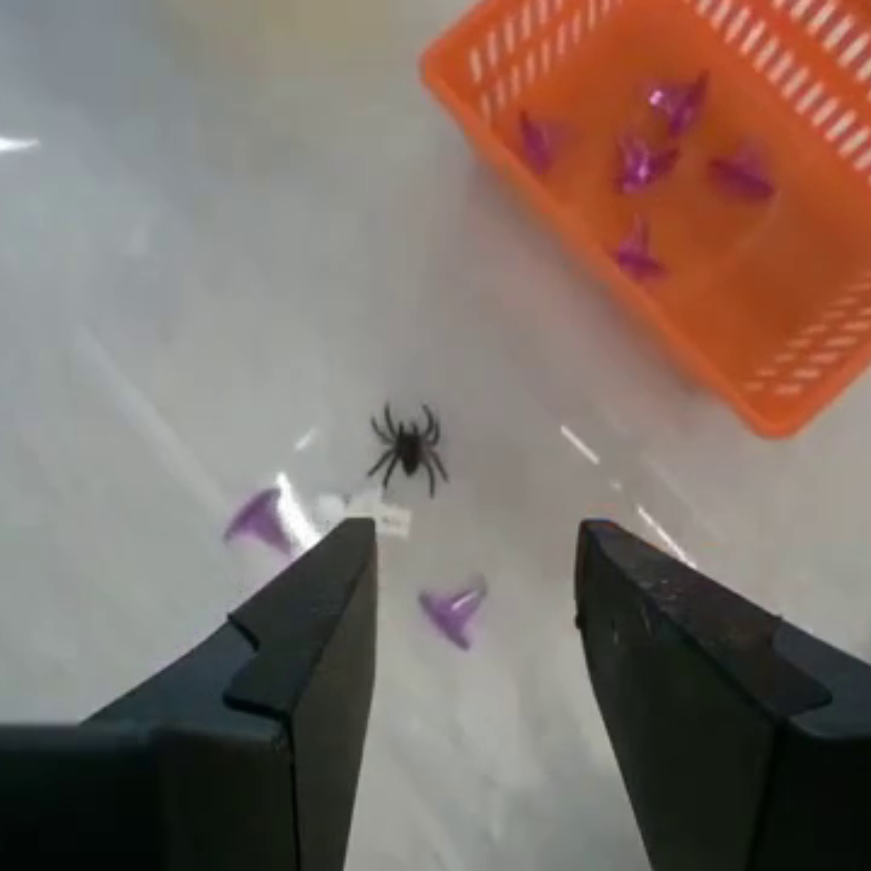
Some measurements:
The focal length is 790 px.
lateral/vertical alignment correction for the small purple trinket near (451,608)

The offset is 0.1 cm to the left and 10.0 cm down.

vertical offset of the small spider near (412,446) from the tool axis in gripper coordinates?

The up/down move of the end effector in its own frame that lines it up with the small spider near (412,446) is 4.7 cm down.

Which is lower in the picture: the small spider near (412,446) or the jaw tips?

The jaw tips are lower in the picture.

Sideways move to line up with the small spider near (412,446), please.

It comes to 1.4 cm to the left.

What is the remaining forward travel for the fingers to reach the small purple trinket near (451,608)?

Estimated 14.4 cm.

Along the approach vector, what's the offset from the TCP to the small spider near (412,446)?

Around 16.6 cm to go.

